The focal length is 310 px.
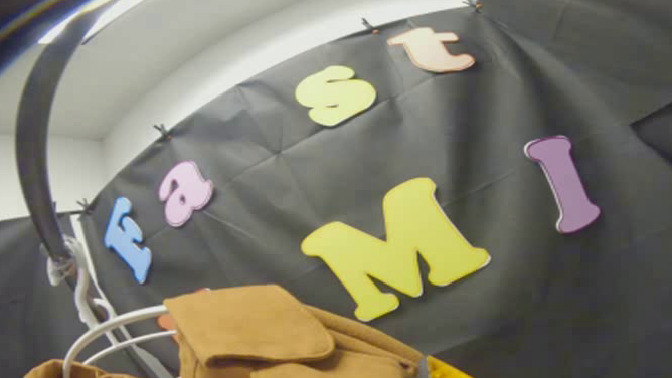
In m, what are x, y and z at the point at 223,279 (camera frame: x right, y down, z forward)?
(-0.309, 0.246, 0.736)

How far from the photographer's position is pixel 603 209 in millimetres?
502

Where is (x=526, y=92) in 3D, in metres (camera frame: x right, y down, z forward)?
(0.419, -0.304, 0.590)

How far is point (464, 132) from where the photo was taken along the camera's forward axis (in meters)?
0.645

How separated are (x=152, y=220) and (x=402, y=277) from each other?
754 millimetres

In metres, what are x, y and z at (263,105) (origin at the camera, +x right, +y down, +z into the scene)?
(-0.228, -0.299, 0.855)

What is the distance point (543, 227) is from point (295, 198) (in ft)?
1.952

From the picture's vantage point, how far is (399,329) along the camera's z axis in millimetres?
661

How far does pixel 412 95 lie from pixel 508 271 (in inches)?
21.20

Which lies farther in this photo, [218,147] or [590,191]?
[218,147]

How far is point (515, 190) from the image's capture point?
0.594 m

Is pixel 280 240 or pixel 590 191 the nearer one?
pixel 590 191

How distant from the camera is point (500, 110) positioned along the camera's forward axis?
617 millimetres

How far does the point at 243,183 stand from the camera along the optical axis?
800mm

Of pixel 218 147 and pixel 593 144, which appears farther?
pixel 218 147

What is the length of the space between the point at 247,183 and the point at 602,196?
2.912ft

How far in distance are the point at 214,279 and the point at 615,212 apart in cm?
103.7

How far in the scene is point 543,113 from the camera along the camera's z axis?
57.1cm

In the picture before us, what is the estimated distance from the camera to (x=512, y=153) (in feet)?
1.976

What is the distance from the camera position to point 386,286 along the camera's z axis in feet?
2.226

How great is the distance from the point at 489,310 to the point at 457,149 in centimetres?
43.9
